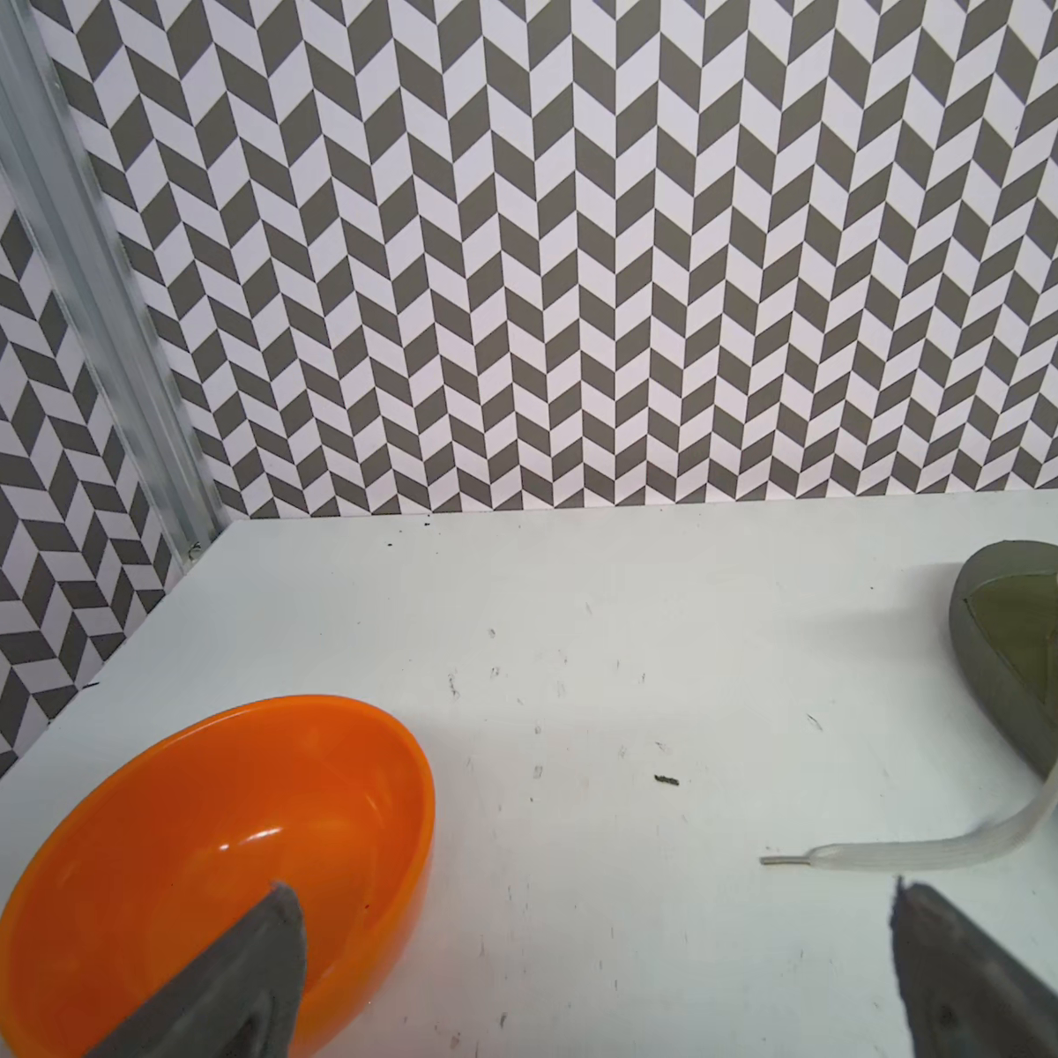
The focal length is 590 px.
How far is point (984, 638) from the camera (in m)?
0.280
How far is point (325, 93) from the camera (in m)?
0.350
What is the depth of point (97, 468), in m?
0.412
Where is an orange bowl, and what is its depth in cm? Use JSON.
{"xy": [221, 825], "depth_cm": 21.8}
